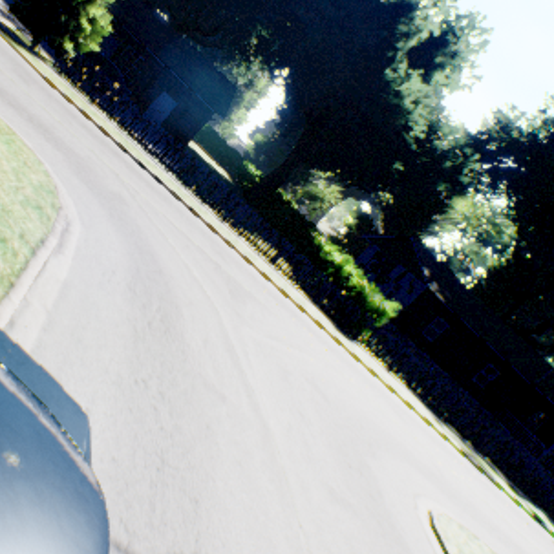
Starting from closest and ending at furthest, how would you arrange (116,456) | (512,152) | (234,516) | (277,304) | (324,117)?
(116,456)
(234,516)
(277,304)
(324,117)
(512,152)

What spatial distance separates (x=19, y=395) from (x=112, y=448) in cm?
358

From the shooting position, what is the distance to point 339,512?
31.1 ft

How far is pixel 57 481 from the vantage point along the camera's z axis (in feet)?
6.76

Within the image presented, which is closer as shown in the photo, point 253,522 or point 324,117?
point 253,522

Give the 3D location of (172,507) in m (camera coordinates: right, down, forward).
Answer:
(-1.02, 2.08, 5.85)

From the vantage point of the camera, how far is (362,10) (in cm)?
3758

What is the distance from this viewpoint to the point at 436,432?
25.3 meters

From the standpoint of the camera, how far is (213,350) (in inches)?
410

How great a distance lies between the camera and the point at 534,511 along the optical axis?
28897 mm

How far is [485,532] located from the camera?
1722cm

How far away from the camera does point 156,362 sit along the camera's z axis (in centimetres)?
803

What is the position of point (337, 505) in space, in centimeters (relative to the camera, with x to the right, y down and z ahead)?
(74, 320, 967)

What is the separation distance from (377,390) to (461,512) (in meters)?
5.53

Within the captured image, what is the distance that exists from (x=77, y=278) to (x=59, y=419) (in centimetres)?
514

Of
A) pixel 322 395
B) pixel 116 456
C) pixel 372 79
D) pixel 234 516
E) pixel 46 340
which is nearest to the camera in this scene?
pixel 116 456

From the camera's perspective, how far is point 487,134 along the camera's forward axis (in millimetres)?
69755

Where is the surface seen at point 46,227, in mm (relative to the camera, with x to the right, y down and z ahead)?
(-3326, -685, 8047)

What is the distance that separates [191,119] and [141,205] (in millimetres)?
21764

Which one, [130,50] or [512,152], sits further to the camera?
[512,152]

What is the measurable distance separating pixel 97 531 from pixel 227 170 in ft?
209

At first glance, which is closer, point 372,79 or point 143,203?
point 143,203

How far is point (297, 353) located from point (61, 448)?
1364cm
